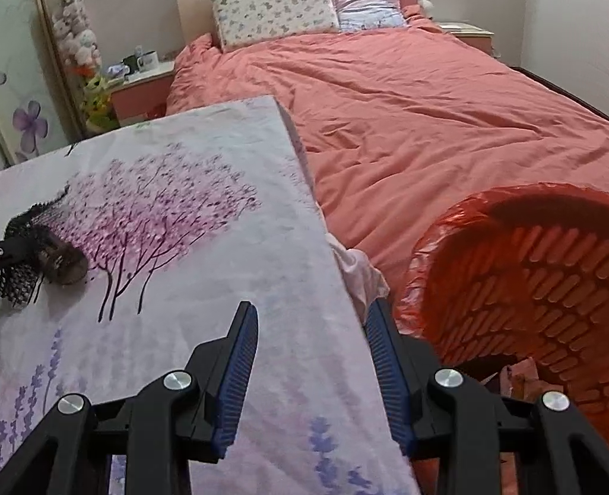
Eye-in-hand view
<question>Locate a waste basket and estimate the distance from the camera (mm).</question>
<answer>x=583, y=302, 277mm</answer>
